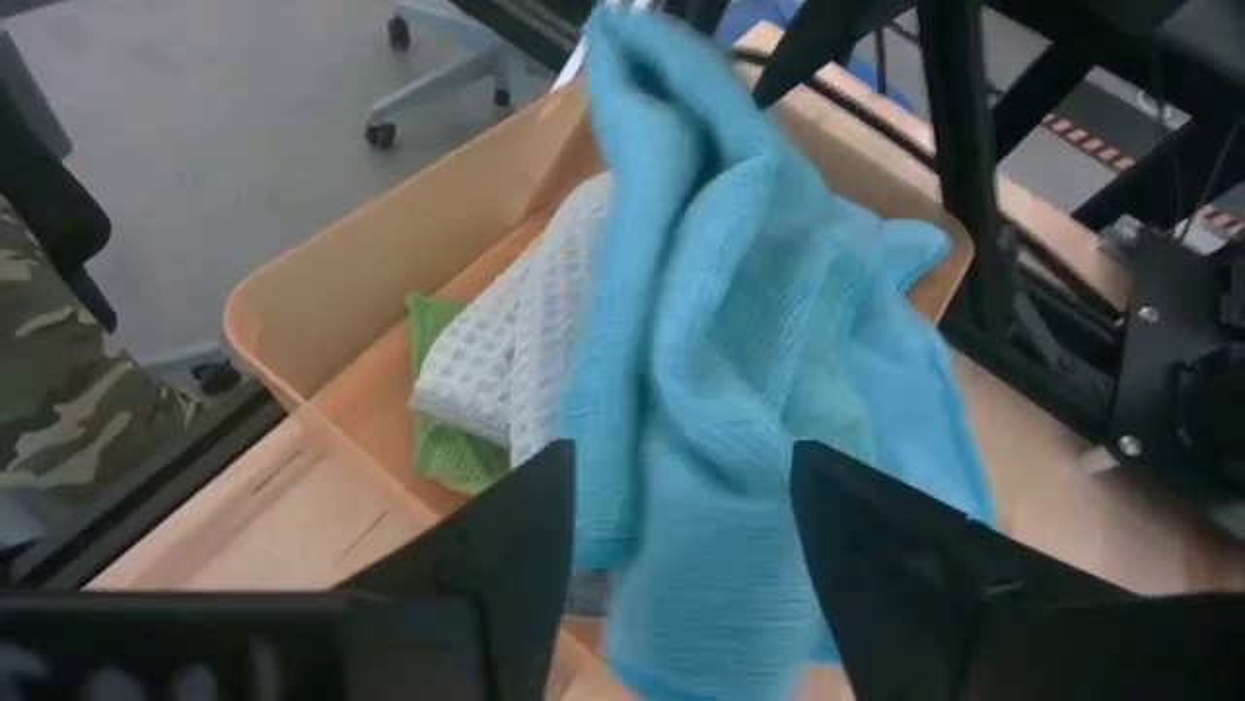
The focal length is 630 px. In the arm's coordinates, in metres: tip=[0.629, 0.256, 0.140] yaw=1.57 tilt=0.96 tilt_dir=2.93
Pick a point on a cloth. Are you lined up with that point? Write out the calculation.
Cloth: pixel (707, 633)
Spot straight below the gripper: (633, 516)
Offset right in the picture ≈ 0.017 m
Offset up in the picture ≈ -0.022 m
Picture right, in the arm's axes = (cos(yaw), sin(yaw)) = (cos(1.57), sin(1.57)) = (0.001, 1.000)
Picture up, in the arm's axes = (-sin(yaw), cos(yaw)) = (-1.000, 0.001)
Move = offset right × picture right + offset up × picture up = 0.017 × (0.001, 1.000) + (-0.022) × (-1.000, 0.001) = (0.022, 0.017) m
New position = tip + move = (0.629, 0.256) + (0.022, 0.017) = (0.651, 0.273) m
Length of the move = √(0.022² + 0.017²) = 0.028 m
Lined up (within 0.02 m)? 0.028 ≥ 0.02, so no
